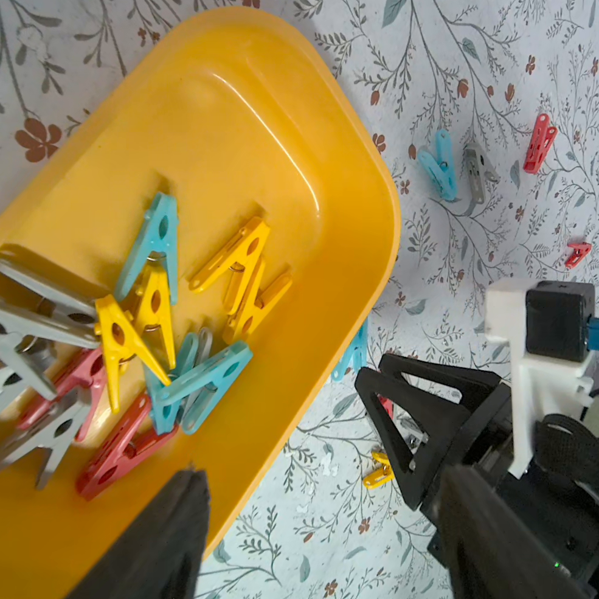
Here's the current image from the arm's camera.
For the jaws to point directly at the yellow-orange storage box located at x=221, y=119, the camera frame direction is up.
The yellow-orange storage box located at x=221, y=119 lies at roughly 8.7 in from the camera.
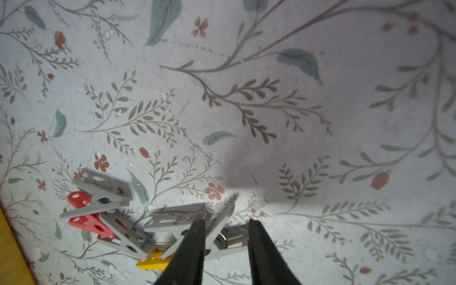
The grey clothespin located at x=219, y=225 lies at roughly 4.5 in from the camera.
